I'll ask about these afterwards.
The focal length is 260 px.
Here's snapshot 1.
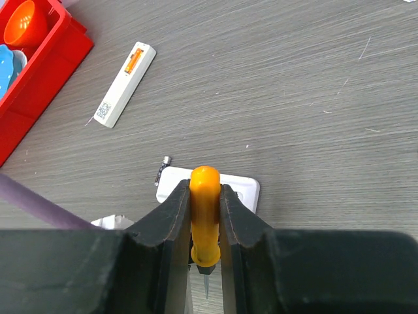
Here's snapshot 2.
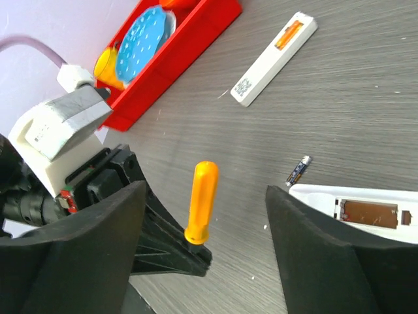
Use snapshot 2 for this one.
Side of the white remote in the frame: right.
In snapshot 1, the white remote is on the left.
